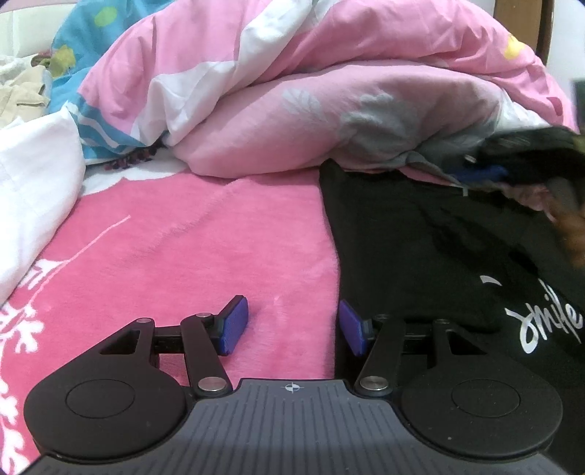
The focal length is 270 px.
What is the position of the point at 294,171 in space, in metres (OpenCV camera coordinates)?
(0.002, -0.078, 0.298)

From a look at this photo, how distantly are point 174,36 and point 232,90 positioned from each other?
0.307 ft

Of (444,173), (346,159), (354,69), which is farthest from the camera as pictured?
(444,173)

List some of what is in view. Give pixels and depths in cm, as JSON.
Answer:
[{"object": "black shirt", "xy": [402, 238], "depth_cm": 19.4}]

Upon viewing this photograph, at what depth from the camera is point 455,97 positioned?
244 millimetres

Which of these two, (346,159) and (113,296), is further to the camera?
(346,159)

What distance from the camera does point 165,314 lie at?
0.142m

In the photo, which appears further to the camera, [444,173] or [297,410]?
[444,173]

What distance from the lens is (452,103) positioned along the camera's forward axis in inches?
9.89

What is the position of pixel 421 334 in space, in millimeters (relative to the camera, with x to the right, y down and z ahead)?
(47, 34, 90)

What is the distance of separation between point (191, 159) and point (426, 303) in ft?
0.822

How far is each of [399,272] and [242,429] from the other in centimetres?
14.4

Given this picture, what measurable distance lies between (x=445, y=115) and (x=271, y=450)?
0.351 m

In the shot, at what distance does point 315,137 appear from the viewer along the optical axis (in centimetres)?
25.2

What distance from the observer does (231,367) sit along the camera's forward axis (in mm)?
123

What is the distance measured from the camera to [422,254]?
18.1 cm

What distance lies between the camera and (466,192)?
33.1cm

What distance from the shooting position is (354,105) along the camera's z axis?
0.236m
